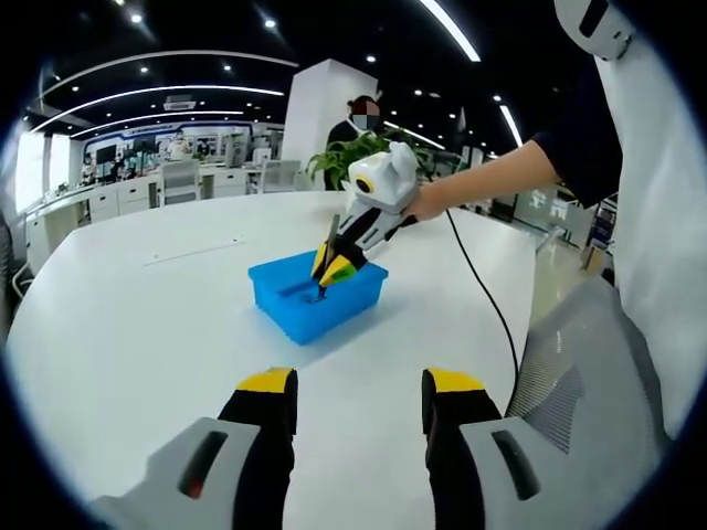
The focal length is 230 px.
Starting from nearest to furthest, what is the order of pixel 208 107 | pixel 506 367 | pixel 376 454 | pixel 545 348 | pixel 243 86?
pixel 376 454
pixel 506 367
pixel 545 348
pixel 243 86
pixel 208 107

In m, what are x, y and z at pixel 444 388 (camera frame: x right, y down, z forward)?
(0.037, 0.052, 0.085)

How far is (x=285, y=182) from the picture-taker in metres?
2.679

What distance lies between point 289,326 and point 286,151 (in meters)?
3.946

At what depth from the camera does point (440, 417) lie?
67 mm

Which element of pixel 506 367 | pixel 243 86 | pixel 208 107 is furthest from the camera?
pixel 208 107

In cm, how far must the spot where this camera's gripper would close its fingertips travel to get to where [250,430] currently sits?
7.6

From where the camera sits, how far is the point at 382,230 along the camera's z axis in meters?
0.288

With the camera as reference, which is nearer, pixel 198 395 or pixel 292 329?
pixel 198 395

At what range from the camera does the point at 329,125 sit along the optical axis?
2.978 meters

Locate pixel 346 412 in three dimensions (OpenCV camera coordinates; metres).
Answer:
(-0.011, 0.133, 0.182)

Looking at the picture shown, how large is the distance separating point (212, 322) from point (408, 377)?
0.247 metres

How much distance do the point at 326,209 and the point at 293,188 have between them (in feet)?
6.986

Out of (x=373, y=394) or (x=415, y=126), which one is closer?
(x=373, y=394)

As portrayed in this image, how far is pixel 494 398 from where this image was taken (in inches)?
7.90

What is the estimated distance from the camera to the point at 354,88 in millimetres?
2895

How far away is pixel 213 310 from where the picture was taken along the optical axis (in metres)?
0.271

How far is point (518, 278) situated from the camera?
538mm

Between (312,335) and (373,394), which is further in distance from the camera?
(312,335)

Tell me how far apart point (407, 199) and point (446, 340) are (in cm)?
19.7

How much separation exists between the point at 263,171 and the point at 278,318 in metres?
2.604

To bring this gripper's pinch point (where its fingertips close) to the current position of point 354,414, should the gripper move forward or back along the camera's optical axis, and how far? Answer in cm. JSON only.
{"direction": "forward", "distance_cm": 6.5}

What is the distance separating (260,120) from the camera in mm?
4740

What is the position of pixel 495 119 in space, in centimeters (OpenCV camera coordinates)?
(286.4, -304.4, 353.0)

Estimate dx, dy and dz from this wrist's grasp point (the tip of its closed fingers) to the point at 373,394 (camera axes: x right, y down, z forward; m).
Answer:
(0.012, 0.068, 0.088)

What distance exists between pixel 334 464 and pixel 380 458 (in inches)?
1.49

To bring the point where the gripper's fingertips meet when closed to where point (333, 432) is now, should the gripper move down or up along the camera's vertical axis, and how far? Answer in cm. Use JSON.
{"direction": "down", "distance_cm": 8.3}
